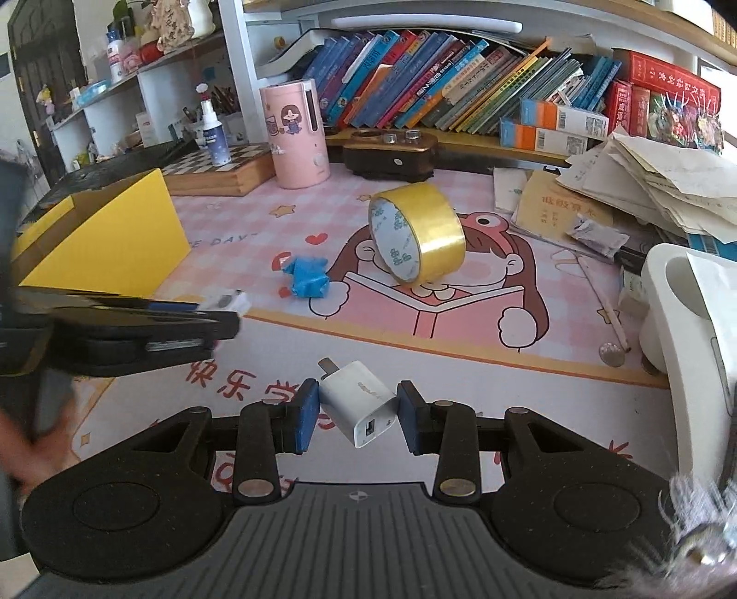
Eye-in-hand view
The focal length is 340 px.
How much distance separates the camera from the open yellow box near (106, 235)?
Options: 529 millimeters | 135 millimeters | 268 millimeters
268 millimeters
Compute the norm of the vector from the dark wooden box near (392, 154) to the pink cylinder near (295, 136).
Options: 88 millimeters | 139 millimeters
139 millimeters
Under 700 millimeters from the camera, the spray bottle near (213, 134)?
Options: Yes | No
Yes
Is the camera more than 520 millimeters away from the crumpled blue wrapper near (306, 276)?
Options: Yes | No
No
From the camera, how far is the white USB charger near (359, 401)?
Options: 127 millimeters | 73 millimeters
127 millimeters
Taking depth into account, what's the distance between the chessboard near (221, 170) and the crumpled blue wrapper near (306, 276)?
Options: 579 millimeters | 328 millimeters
328 millimeters
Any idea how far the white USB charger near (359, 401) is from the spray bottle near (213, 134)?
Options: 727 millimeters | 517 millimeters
517 millimeters
